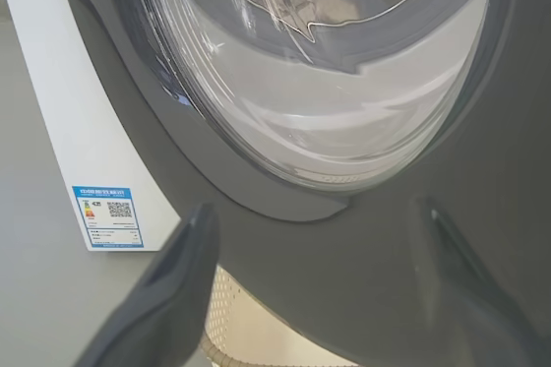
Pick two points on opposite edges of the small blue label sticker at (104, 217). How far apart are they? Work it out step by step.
Actual size ≈ 6.4 cm
Endpoints: (83, 222), (134, 210)
Apparent size = √((134 - 83)² + (222 - 210)²) = 52 px
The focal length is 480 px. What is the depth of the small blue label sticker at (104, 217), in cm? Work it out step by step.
Distance = focal length × actual size / apparent size = 480 × 6.4 / 52 = 59.1 cm
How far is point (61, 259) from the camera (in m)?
0.602
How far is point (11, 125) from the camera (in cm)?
81.3
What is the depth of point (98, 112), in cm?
48.1
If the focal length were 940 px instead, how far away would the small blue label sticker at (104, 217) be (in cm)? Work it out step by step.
Distance = focal length × actual size / apparent size = 940 × 6.4 / 52 = 115.7 cm
